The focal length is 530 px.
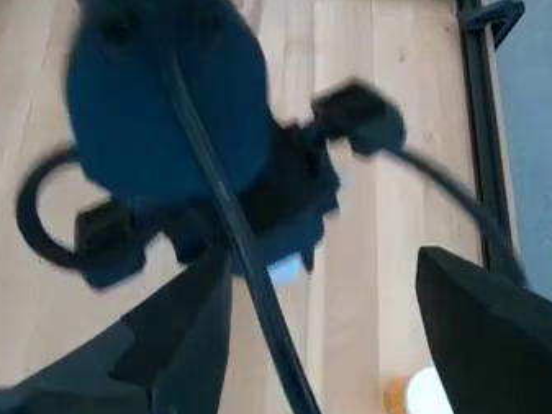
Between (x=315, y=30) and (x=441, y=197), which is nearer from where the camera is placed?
(x=441, y=197)

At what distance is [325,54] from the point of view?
0.55 metres

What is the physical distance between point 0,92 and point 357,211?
0.35 meters

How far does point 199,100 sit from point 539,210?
4.893 ft

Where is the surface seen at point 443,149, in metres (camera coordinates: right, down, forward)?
(0.166, -0.058, 0.527)

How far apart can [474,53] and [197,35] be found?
0.49 meters

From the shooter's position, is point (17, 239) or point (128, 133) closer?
point (128, 133)

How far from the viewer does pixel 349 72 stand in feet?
1.80

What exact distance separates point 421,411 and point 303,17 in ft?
1.33

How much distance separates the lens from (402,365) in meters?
0.45

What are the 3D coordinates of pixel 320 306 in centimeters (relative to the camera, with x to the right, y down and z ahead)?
(3.8, 8.5, 45.9)

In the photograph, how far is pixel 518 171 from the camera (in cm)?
148.2

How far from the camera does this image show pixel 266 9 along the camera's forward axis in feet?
1.85

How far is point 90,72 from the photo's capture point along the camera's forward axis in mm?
142

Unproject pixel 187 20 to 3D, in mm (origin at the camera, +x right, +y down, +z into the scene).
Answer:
(-24, -51, 143)

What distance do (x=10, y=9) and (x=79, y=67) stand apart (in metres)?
0.47

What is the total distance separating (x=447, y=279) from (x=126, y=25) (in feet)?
0.34

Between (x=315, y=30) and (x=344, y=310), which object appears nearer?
(x=344, y=310)

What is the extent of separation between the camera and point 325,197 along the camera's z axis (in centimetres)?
21.7

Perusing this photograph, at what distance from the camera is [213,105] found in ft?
0.52

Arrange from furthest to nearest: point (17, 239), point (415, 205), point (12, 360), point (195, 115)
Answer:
point (415, 205)
point (17, 239)
point (12, 360)
point (195, 115)

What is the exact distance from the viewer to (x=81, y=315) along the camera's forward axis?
0.43 meters

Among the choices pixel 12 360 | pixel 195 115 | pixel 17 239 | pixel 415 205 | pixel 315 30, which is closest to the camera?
pixel 195 115
